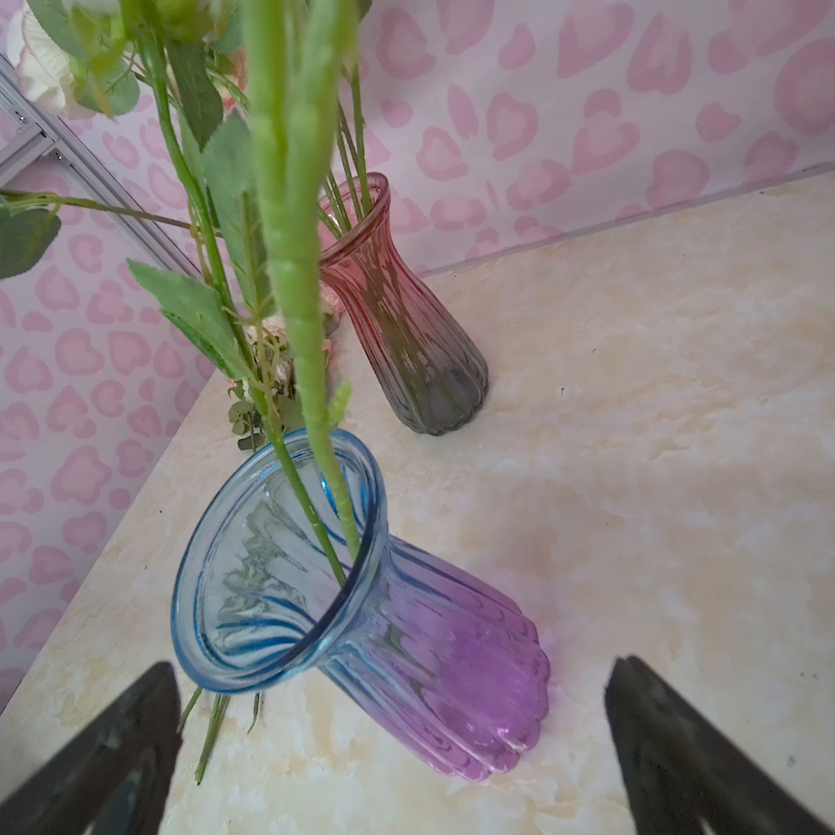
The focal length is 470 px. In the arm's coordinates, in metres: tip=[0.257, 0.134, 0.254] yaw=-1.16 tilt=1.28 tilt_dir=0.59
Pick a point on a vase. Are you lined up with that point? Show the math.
Vase: pixel (426, 645)
Where the gripper would land if lowered straight down: (624, 811)
Gap right in the image ≈ -0.044 m
Gap up in the image ≈ 0.049 m
Image right, in the arm's axes = (cos(yaw), sin(yaw)) = (cos(-1.16), sin(-1.16)) = (0.399, -0.917)
Image up, in the arm's axes = (-sin(yaw), cos(yaw)) = (0.917, 0.399)
Move = gap right × image right + gap up × image up = -0.044 × (0.399, -0.917) + 0.049 × (0.917, 0.399) = (0.027, 0.060) m
Target = tip + move = (0.257, 0.134) + (0.027, 0.060) = (0.284, 0.194) m
Length of the move = √(0.027² + 0.060²) = 0.066 m
Lined up (within 0.02 m)? 0.066 ≥ 0.02, so no
